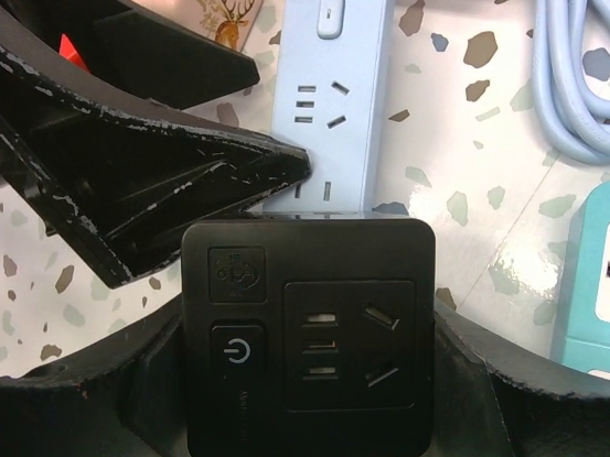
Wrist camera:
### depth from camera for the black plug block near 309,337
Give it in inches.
Approximately 3.9 inches.

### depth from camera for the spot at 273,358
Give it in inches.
Approximately 3.9 inches.

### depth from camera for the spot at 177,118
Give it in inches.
Approximately 5.4 inches.

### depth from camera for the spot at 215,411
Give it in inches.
Approximately 3.9 inches.

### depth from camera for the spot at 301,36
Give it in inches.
Approximately 7.0 inches.

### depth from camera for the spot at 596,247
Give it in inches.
Approximately 5.5 inches.

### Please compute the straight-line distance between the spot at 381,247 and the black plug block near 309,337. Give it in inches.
Approximately 1.0 inches.

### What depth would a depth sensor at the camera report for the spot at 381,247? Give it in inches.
Approximately 3.9 inches.

